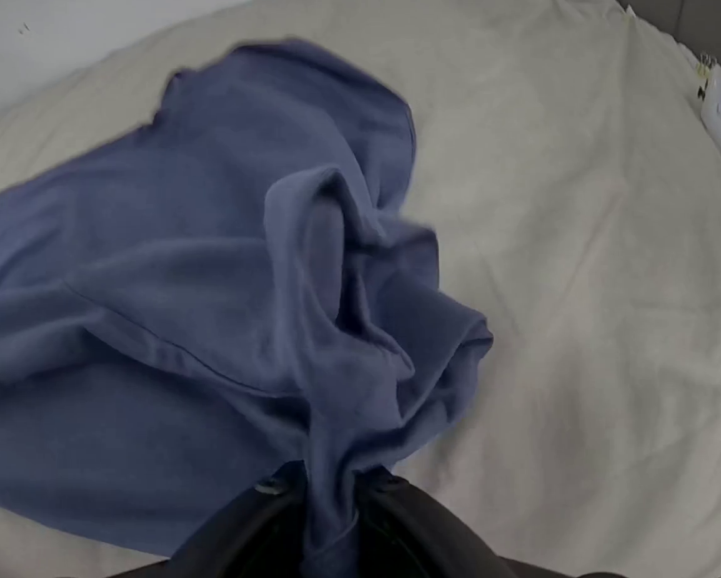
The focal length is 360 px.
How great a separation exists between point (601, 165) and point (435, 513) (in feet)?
0.740

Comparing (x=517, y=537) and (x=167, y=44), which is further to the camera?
(x=167, y=44)

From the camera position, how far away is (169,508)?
11.7 centimetres

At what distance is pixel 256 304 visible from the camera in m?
0.154

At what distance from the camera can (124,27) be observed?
757 millimetres

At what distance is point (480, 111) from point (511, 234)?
0.398ft

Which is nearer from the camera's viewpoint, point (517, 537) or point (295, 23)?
point (517, 537)

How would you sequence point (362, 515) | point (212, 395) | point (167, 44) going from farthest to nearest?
point (167, 44) → point (212, 395) → point (362, 515)

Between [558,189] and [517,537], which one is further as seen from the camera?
[558,189]

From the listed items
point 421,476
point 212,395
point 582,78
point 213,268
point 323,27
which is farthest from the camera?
point 323,27

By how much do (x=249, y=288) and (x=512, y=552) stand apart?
15.4 cm

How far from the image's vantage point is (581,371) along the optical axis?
12.4 centimetres

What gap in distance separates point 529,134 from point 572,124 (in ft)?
0.144

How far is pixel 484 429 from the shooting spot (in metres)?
0.118

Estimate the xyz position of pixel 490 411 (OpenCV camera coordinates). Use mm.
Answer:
(49, 44, 121)

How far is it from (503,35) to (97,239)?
1.419 ft

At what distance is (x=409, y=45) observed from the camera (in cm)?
30.7

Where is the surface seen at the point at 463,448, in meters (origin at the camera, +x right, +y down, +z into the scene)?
(0.038, 0.056, 0.115)

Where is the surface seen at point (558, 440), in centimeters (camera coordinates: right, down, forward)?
(7.5, 5.5, 11.1)

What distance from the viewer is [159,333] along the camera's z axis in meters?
0.148

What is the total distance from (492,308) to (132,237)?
0.704ft

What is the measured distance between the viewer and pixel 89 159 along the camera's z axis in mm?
266

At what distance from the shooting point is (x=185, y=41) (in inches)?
19.05
